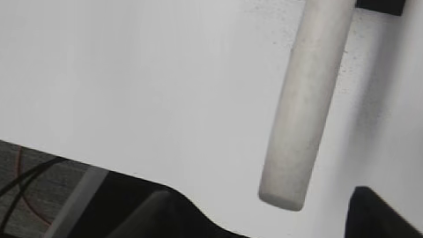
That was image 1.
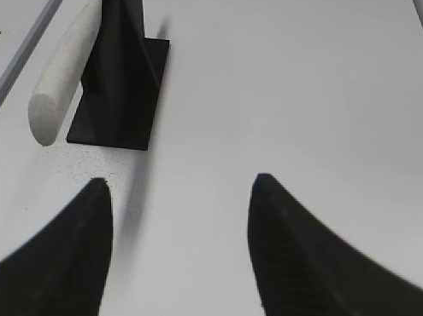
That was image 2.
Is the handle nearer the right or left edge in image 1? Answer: right
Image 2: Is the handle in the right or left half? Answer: left
